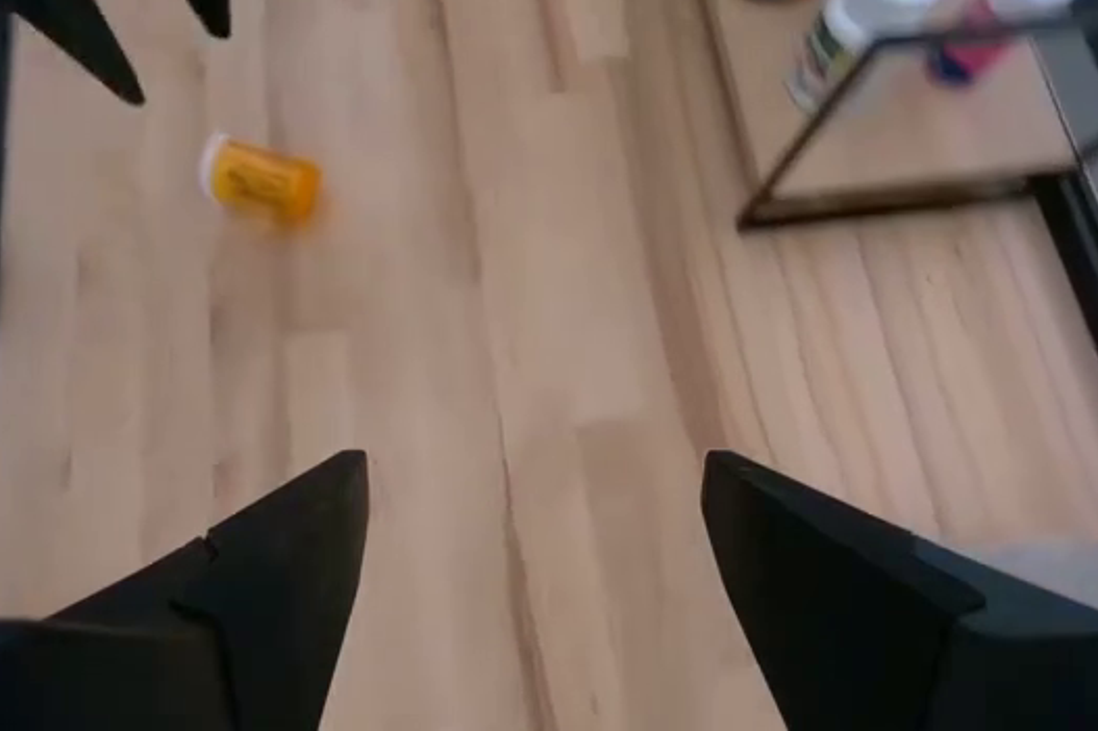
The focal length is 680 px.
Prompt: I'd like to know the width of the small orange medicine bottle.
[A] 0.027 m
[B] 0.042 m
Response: B

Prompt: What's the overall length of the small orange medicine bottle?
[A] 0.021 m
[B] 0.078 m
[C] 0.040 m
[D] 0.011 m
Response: B

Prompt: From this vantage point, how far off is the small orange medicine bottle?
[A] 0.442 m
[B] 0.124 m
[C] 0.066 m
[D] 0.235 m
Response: A

